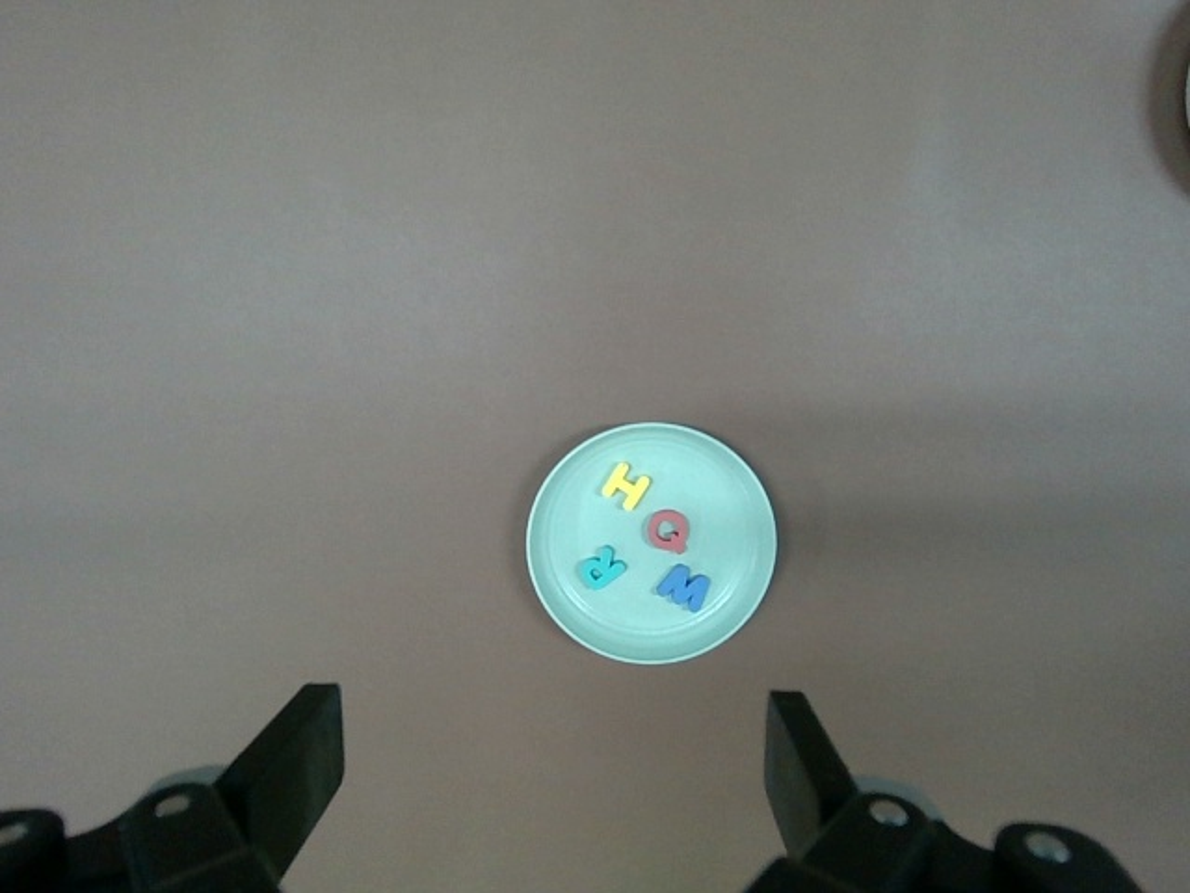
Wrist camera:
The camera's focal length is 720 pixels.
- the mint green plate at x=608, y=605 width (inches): 7.8
